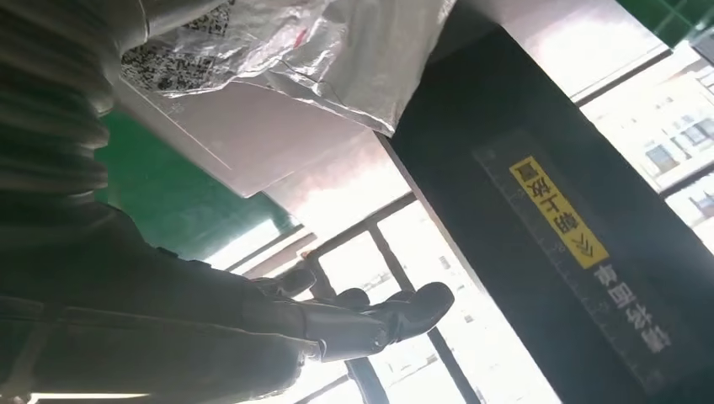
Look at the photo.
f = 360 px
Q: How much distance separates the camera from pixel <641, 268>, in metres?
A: 0.290m
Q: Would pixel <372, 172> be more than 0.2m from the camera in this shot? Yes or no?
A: yes
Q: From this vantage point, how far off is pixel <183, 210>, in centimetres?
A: 40.4cm
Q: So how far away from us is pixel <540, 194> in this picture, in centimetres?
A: 31.5cm
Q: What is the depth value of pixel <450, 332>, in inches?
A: 87.3in
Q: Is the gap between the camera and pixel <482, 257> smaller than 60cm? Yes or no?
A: yes
